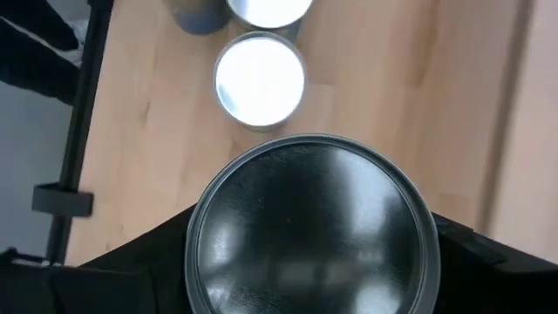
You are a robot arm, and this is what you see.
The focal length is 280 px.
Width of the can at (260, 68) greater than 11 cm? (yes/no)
no

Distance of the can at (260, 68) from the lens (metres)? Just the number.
0.202

